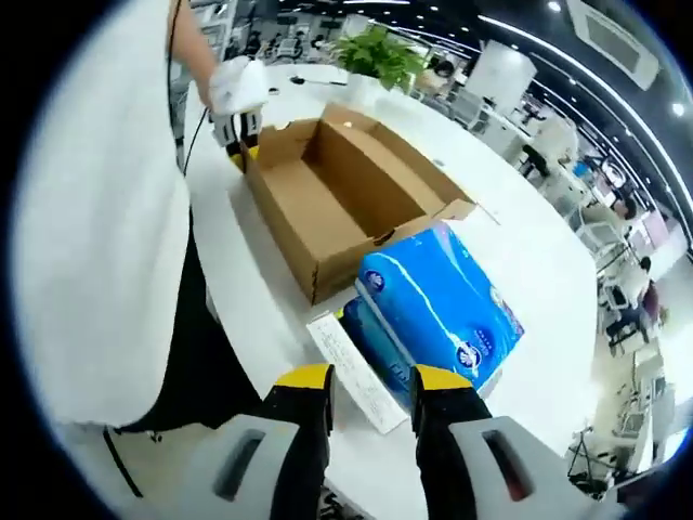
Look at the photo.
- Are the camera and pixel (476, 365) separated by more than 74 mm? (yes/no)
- yes
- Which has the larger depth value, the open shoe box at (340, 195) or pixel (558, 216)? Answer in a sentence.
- Pixel (558, 216) sits farther back.
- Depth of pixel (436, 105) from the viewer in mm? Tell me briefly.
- Approximately 2246 mm.
